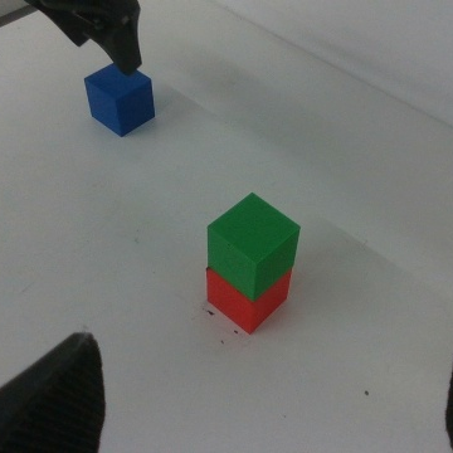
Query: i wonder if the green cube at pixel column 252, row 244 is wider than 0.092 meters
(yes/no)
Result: no
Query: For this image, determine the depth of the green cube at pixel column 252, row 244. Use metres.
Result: approximately 0.406 meters
